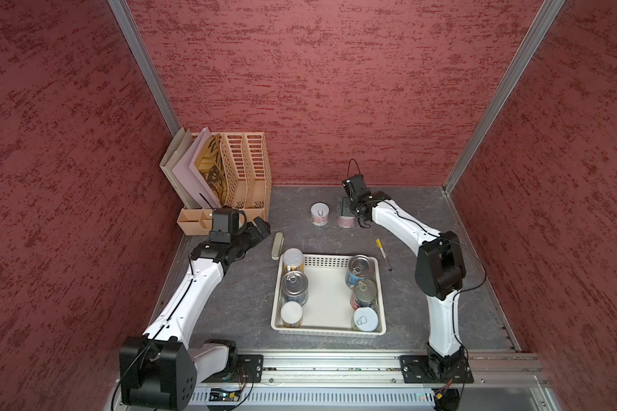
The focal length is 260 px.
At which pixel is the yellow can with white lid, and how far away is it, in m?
(293, 260), 0.827 m
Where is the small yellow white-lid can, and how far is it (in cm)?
(291, 313), 78.6 cm
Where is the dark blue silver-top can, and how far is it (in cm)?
(294, 282), 81.5 cm
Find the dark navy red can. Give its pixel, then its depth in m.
(365, 294), 0.798 m
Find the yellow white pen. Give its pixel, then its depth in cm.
(379, 242), 102.8 cm
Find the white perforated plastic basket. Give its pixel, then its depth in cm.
(328, 309), 87.6 cm
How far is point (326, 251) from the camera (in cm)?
101.7
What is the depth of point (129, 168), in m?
0.782
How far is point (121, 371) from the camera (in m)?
0.395
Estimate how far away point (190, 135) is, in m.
1.022
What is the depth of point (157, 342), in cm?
40.9
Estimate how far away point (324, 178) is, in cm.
124.7
